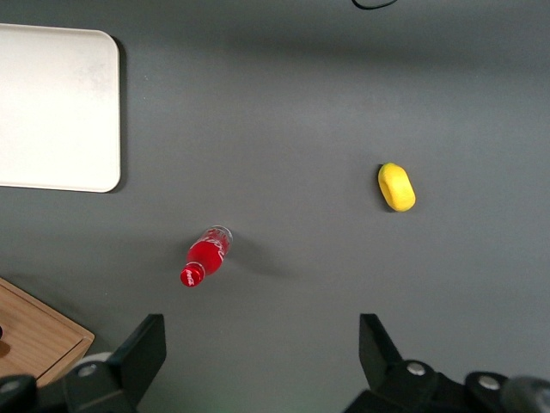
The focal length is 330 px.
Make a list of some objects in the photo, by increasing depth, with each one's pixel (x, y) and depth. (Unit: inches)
1. red Coca-Cola bottle: [206, 255]; 18.5 in
2. yellow mango: [394, 183]; 21.2 in
3. wooden box: [38, 341]; 21.8 in
4. white rectangular tray: [59, 88]; 22.2 in

